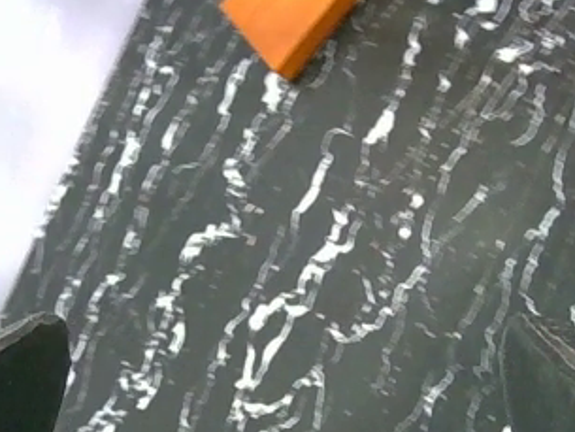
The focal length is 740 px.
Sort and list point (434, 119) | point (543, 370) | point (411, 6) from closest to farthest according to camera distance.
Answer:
point (543, 370) → point (434, 119) → point (411, 6)

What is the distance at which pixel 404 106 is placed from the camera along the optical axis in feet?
1.685

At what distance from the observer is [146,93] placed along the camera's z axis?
74.0 centimetres

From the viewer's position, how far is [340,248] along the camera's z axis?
51.1 cm

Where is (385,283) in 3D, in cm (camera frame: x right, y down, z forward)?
(6.3, 4.4, 47.6)

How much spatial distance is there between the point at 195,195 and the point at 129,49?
0.235 metres

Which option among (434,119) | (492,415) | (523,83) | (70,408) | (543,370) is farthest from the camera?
(70,408)

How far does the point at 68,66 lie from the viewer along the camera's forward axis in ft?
2.611

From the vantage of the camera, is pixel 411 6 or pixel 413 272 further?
pixel 411 6

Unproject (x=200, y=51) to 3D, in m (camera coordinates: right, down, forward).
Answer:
(-0.080, -0.152, 0.700)

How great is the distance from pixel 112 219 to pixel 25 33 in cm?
21.6

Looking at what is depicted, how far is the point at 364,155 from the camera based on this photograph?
0.523 metres

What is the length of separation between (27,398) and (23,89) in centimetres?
70.4

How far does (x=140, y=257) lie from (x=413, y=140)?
0.283m

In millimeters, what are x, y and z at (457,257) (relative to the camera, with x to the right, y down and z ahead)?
(103, 25, 446)

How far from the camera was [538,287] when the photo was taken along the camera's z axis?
0.406m

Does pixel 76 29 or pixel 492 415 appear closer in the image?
pixel 492 415

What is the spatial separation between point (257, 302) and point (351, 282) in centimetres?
8.6

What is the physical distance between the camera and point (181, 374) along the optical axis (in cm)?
57.7

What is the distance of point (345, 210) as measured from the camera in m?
0.518

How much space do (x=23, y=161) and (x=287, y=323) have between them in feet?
1.355

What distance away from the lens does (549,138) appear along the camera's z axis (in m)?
0.431

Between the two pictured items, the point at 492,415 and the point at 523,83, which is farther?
the point at 523,83
